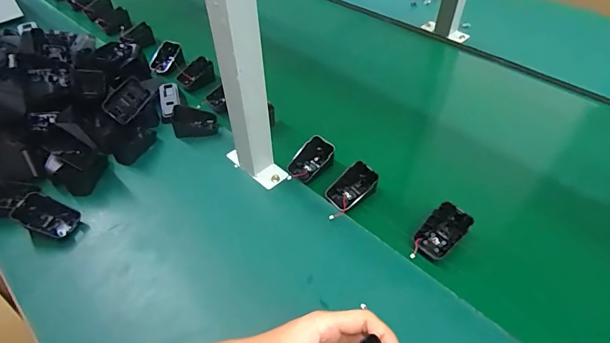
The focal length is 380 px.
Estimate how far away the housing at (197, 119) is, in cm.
62.0
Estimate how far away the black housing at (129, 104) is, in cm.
60.2
